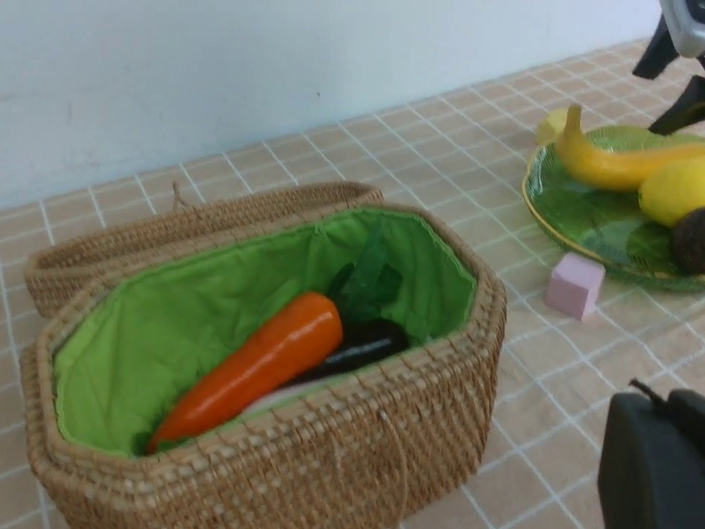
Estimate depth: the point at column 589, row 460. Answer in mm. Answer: I'd say 440 mm.
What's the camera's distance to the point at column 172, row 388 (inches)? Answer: The point at column 172, row 388 sits about 18.0 in away.
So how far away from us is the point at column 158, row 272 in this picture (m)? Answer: It's 0.432 m away.
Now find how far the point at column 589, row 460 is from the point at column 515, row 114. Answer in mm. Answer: Just about 516 mm.
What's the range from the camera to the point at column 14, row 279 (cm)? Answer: It's 63.0 cm away.
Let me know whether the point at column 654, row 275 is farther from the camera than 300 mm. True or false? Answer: True
